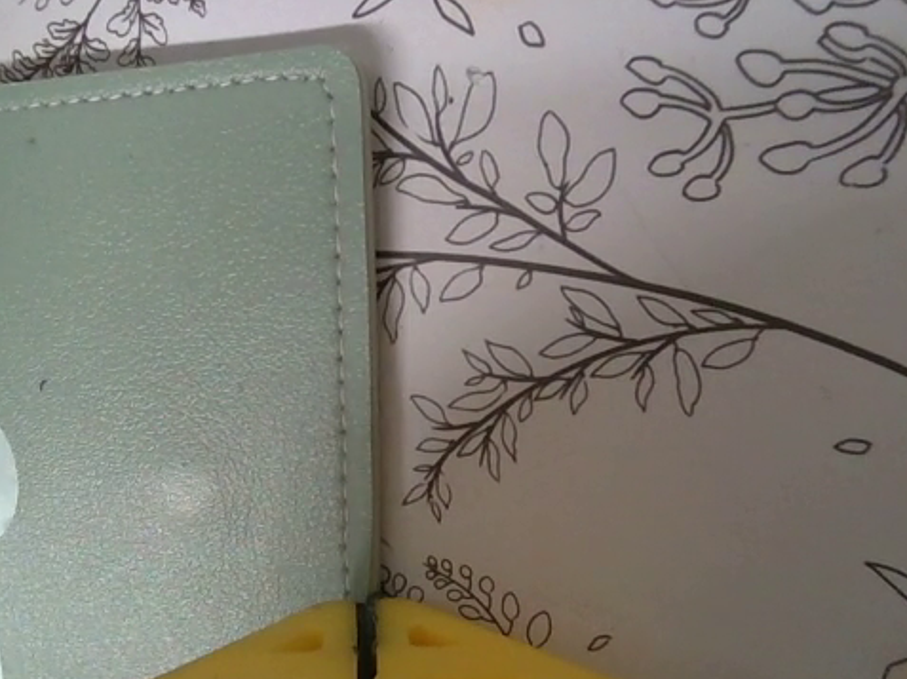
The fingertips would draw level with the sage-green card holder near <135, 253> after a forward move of 0.9 in.
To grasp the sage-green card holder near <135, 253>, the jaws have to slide left.
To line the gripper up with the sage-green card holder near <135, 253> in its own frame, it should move 1.2 in left and 1.7 in up.
